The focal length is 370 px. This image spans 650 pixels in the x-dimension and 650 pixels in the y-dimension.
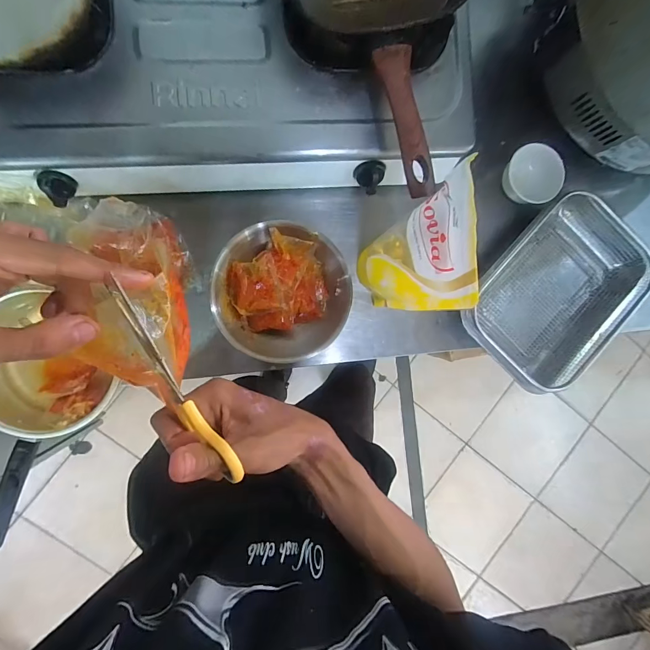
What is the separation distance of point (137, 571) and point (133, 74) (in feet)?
1.726

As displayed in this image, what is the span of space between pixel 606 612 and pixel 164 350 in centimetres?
206.1

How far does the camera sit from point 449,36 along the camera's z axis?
49.3 cm

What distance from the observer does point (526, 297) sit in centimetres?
62.3

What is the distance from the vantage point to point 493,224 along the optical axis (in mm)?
678

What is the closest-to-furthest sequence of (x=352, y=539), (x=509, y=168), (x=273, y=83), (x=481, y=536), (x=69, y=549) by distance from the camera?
1. (x=352, y=539)
2. (x=273, y=83)
3. (x=509, y=168)
4. (x=69, y=549)
5. (x=481, y=536)

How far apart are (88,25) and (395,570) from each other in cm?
67.6

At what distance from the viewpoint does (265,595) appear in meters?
0.280

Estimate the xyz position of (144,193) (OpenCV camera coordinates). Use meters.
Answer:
(-0.257, -0.187, 0.529)

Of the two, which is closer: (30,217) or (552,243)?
(30,217)

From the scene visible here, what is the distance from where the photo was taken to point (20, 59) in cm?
37.9

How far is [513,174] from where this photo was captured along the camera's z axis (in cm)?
59.4

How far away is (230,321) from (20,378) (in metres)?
0.309

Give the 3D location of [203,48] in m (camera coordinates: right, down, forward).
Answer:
(-0.148, -0.337, 0.452)

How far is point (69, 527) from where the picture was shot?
1.230 m

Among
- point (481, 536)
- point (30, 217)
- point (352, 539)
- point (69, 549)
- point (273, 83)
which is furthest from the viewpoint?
point (481, 536)

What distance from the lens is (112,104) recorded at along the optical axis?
45.1cm

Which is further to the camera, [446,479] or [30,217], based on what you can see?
[446,479]

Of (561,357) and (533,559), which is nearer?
(561,357)

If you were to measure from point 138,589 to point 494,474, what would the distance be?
4.765 ft

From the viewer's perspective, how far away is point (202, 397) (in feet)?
0.884

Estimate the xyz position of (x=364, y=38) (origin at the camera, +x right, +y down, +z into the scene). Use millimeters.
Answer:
(48, -347, 450)

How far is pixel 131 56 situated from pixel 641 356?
6.218ft
